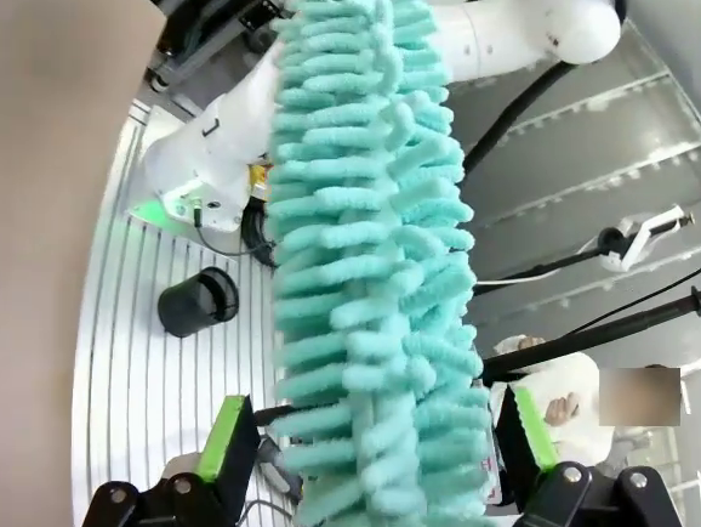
How much distance separates the camera from pixel 639,513? 0.07 metres
If you measured from the camera, would pixel 29,370 or pixel 662,326 be closer? pixel 29,370
What depth does the camera see pixel 4,440 at? 0.27 metres
How far is pixel 688,44 from me, looking through this camera? 1.68 metres
Taking depth into account, what's the distance between pixel 29,370 and pixel 688,44? 2.87 metres
